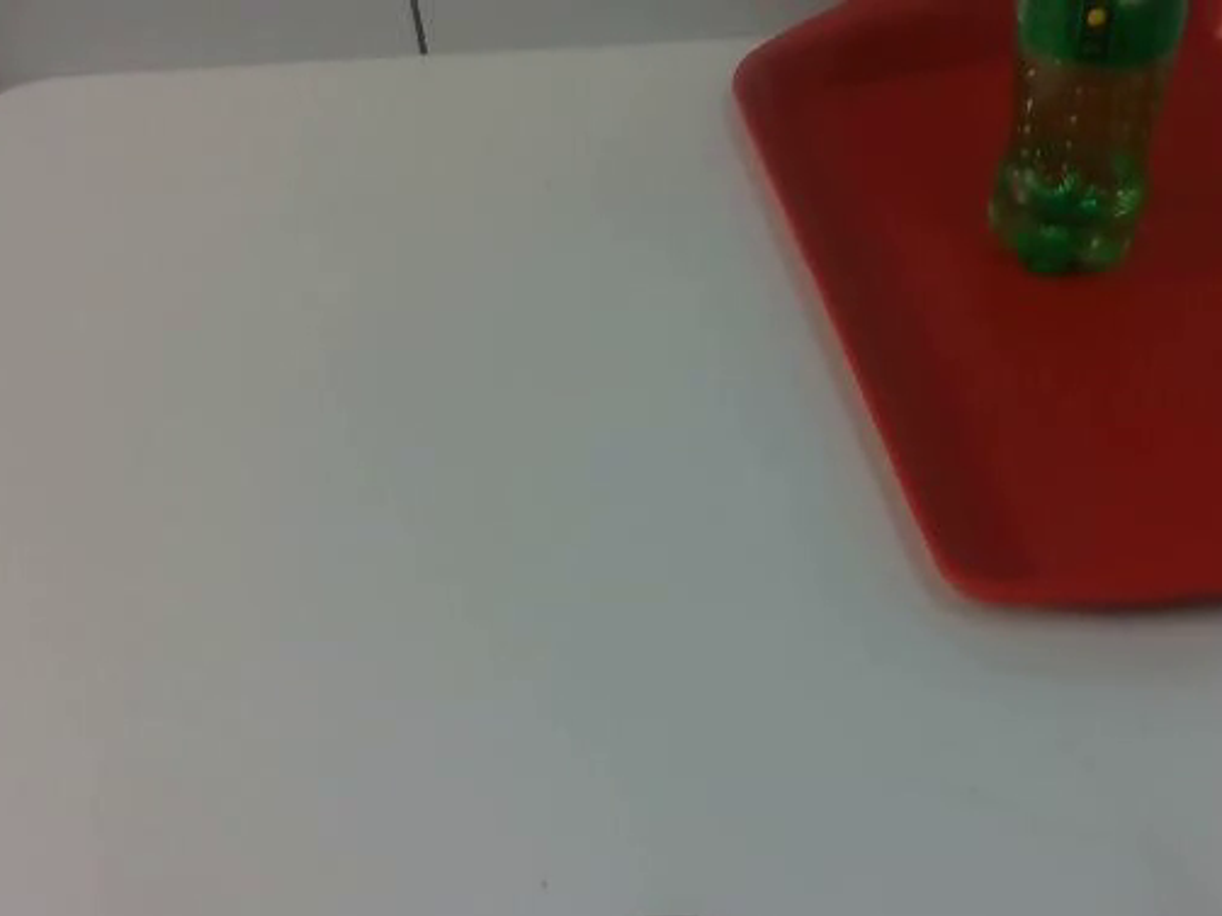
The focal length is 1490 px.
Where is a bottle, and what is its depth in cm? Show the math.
Pixel: (1094, 59)
Edges: (1016, 125), (1151, 141)
Apparent size = sqrt((1151 - 1016)^2 + (141 - 125)^2) = 136 px
Physical size: about 5.1 cm
Distance from the camera = focal length * physical size / apparent size = 1490 * 5.1 / 136 = 55.9 cm
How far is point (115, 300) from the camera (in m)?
0.61
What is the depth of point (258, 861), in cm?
44.6
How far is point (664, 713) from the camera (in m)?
0.48
